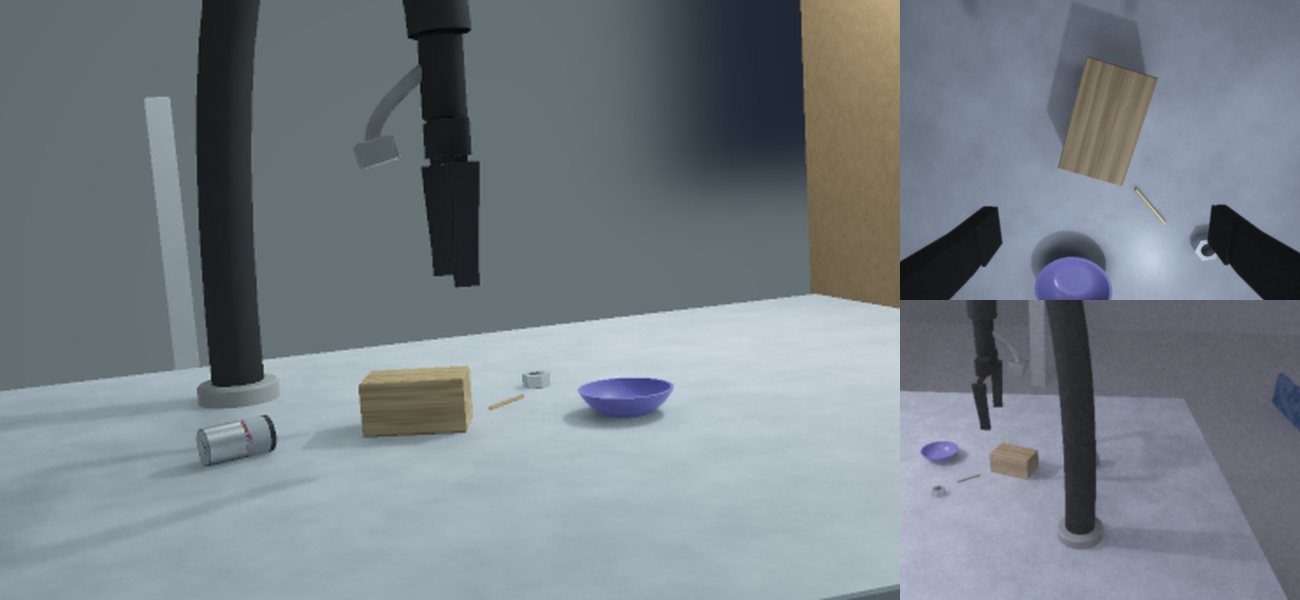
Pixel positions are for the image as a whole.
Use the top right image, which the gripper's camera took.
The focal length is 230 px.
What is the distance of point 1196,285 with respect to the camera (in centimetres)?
27.2

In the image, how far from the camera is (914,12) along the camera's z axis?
0.225 meters

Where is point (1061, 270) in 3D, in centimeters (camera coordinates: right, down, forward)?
(-4.5, 14.6, 26.9)

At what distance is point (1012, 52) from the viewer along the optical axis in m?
0.229

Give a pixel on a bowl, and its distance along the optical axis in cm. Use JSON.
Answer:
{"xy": [1073, 289], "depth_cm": 27.3}

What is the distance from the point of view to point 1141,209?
256 mm

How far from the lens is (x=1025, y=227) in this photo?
0.264m

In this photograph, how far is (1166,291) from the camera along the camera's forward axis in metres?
0.275

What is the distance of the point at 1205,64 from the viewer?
0.741ft

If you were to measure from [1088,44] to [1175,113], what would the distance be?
11.0 centimetres

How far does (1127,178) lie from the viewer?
0.818 feet

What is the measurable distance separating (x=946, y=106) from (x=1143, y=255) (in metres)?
0.272

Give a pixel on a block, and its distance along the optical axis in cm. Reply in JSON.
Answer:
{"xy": [1106, 120], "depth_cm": 18.9}

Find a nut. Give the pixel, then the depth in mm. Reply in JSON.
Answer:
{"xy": [1204, 252], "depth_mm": 257}

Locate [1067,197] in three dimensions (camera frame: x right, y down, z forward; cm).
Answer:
(-3.6, 5.4, 25.5)
